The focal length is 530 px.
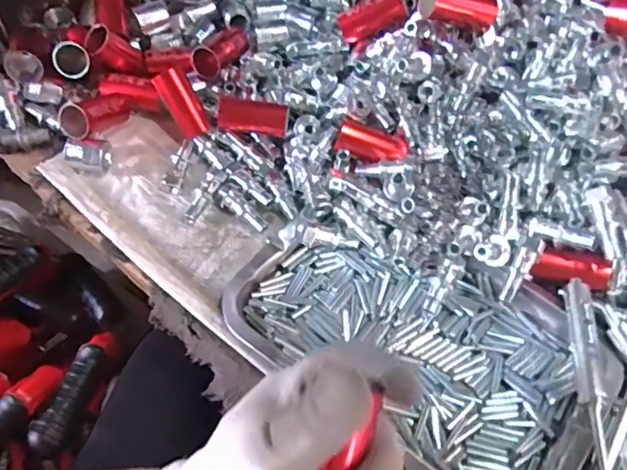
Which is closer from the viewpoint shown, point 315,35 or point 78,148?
point 78,148

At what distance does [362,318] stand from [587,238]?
0.174 metres

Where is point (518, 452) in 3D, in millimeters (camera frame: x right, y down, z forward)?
(141, 149, 372)

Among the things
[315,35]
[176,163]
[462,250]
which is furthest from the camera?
[315,35]

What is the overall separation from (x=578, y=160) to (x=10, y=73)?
18.80 inches

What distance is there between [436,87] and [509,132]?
0.073m

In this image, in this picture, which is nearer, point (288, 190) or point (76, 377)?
point (288, 190)

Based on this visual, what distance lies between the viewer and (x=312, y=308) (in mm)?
411

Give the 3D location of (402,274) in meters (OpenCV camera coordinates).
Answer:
(0.070, 0.031, 0.425)

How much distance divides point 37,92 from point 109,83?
65 mm

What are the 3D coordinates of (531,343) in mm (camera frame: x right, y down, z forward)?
(166, 83, 414)

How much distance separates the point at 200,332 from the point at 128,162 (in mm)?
179

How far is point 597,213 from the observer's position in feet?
1.283

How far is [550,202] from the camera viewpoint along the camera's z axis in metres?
0.421

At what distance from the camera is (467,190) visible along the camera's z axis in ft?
1.423

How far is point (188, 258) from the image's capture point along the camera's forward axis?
1.409ft

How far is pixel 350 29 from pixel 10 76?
308 mm

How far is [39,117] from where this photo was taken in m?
0.481

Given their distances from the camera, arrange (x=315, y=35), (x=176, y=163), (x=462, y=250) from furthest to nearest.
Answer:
(x=315, y=35), (x=176, y=163), (x=462, y=250)

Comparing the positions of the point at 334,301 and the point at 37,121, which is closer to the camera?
the point at 334,301

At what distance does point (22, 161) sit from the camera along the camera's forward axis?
47.5cm

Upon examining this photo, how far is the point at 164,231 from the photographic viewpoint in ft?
1.464

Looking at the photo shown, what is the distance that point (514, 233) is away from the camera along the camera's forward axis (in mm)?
420
